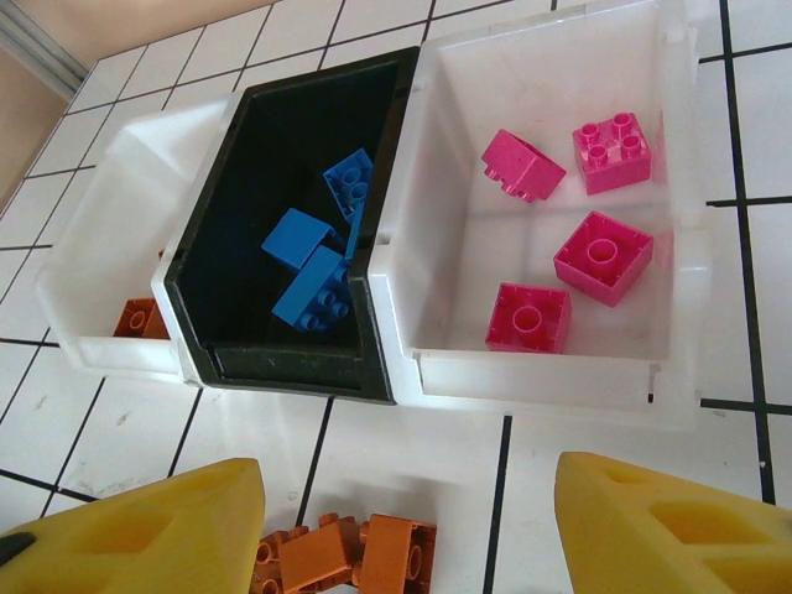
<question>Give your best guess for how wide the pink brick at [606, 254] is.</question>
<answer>Approximately 3.5 cm</answer>
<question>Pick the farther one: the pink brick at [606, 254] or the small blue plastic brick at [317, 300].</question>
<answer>The small blue plastic brick</answer>
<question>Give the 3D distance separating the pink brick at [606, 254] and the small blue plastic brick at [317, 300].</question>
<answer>Approximately 15.0 cm</answer>
